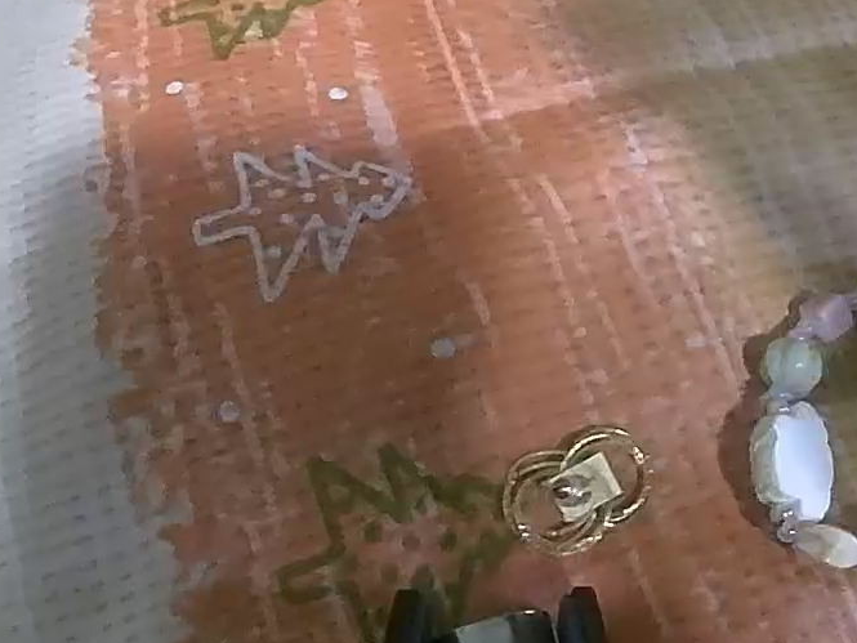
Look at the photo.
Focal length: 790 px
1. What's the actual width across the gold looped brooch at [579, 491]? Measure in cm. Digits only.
1.7
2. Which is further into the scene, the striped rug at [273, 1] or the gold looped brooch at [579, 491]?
striped rug
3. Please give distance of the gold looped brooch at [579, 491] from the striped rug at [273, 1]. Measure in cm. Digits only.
13.1
